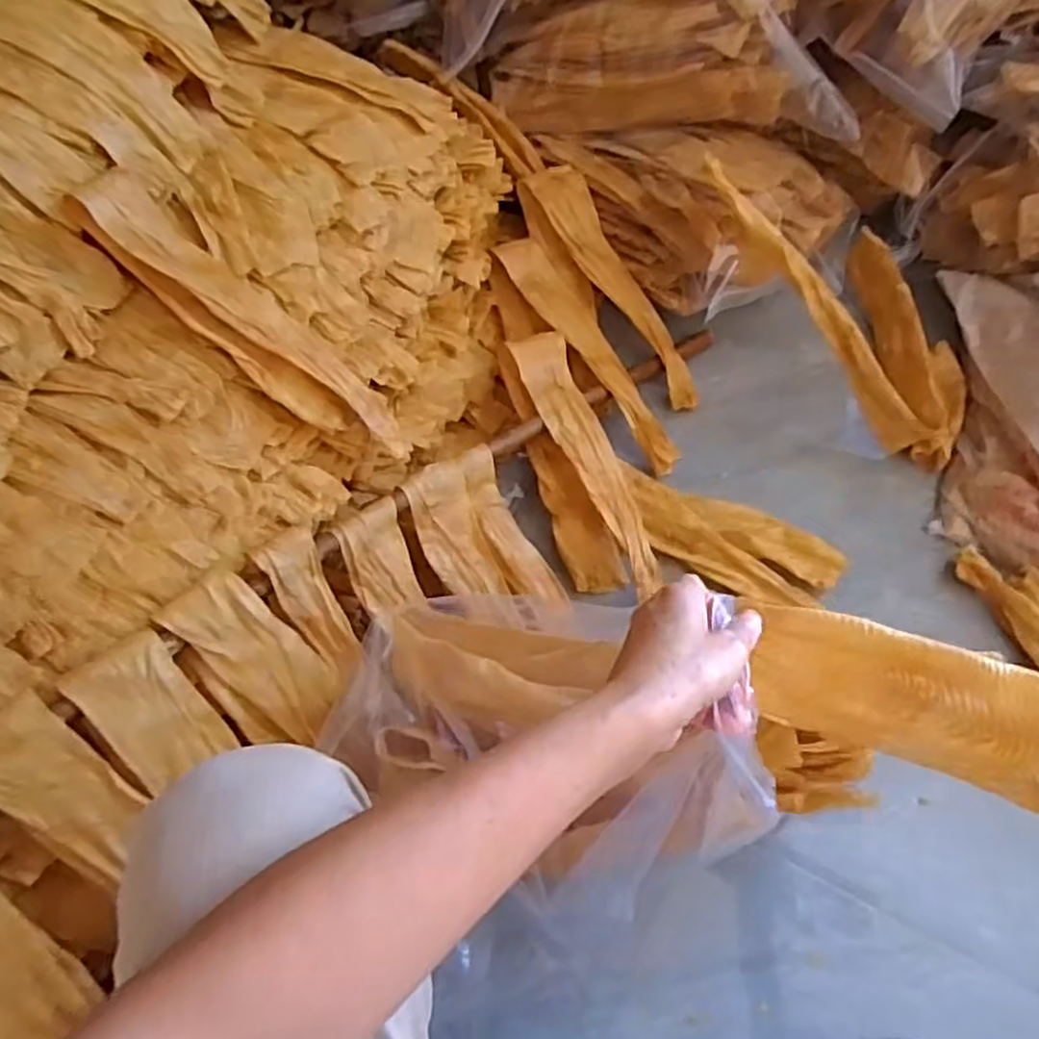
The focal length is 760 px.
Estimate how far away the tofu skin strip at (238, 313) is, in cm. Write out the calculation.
Endpoints: (86, 186), (407, 458)
True size ≈ 39.3 cm
Size in pixels = √((407 − 86)² + (458 − 186)²) = 421 px
Depth = focal length × true size / size in pixels = 760 × 39.3 / 421 = 70.9 cm
